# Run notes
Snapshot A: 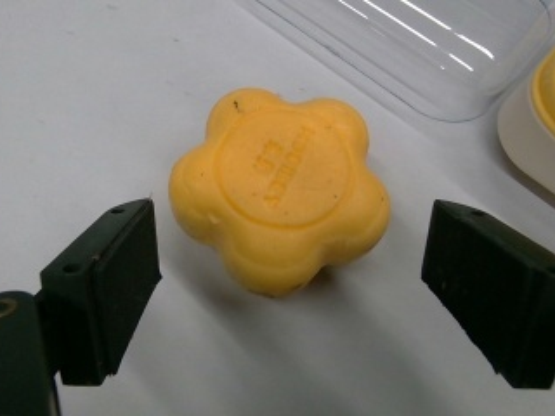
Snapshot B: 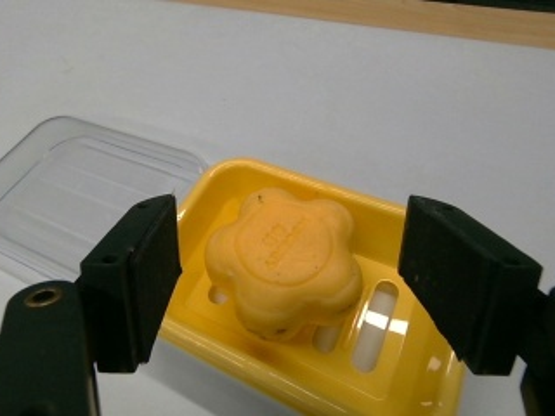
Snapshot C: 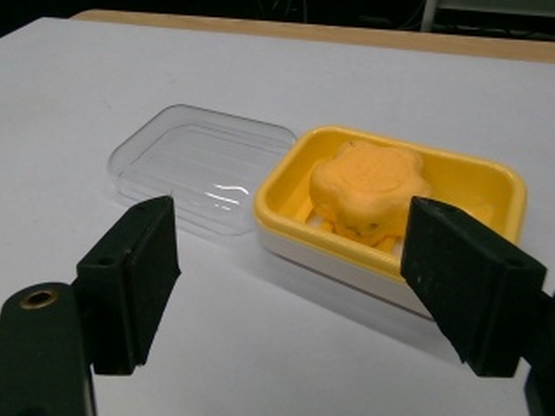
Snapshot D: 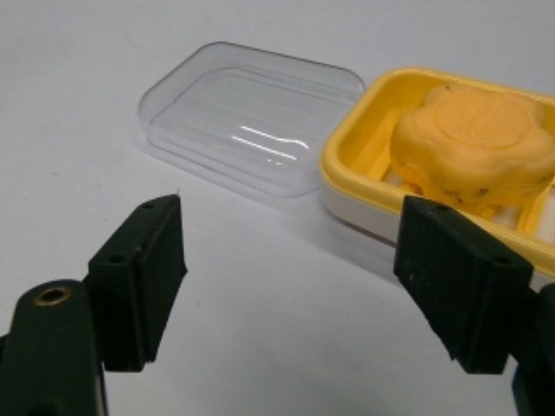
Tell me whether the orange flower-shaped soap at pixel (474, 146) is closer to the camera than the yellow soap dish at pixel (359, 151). Yep
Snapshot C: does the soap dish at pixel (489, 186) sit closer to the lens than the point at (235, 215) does Yep
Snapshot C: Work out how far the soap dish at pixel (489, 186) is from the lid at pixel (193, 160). 20.5 cm
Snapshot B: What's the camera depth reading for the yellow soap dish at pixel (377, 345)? 16.3 cm
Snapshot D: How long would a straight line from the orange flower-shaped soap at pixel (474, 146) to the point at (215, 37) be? 24.8 cm
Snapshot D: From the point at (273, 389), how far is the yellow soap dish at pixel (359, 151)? 11.9 cm
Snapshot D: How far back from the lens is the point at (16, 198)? 22.6 cm
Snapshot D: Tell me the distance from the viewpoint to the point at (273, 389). 14.7 cm
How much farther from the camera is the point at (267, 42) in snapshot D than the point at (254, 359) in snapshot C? 12.1 cm
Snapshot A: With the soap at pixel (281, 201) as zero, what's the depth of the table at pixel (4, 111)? 4.4 cm
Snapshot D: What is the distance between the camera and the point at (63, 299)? 6.3 cm
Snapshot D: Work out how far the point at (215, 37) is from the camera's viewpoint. 32.2 cm
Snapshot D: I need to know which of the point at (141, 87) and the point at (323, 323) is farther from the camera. The point at (141, 87)
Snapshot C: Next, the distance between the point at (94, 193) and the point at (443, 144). 26.5 cm
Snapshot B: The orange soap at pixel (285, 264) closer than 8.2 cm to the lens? Nope
